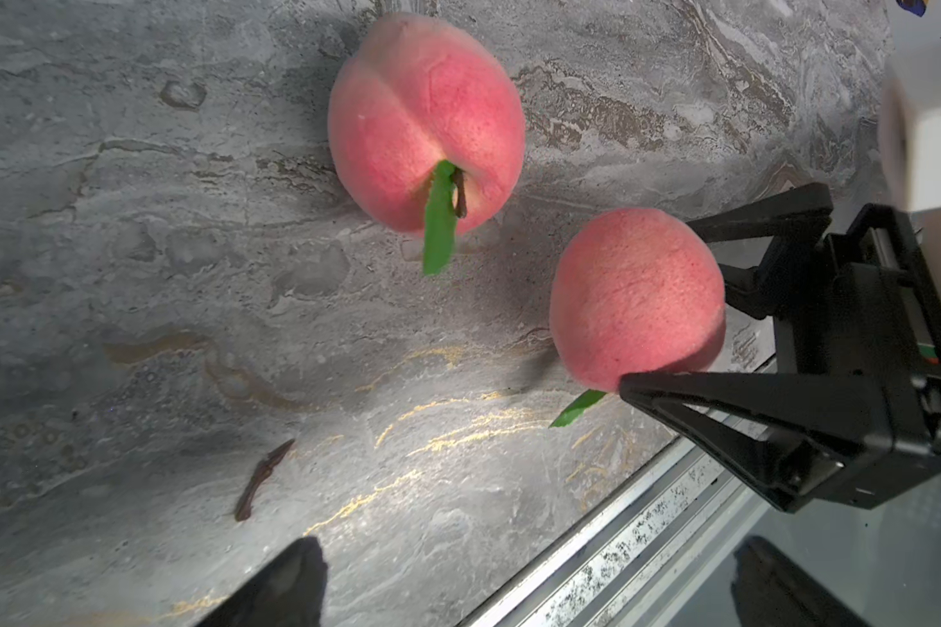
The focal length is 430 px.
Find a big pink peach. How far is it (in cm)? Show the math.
Location: (424, 101)
Edge pixels: (342, 67), (510, 193)
Size in the image = √((510 - 342)² + (193 - 67)²) = 210 px
Actual size ≈ 7.1 cm
Depth = focal length × actual size / size in the image = 430 × 7.1 / 210 = 14.5 cm
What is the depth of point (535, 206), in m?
0.240
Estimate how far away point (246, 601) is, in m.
0.075
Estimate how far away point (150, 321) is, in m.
0.160
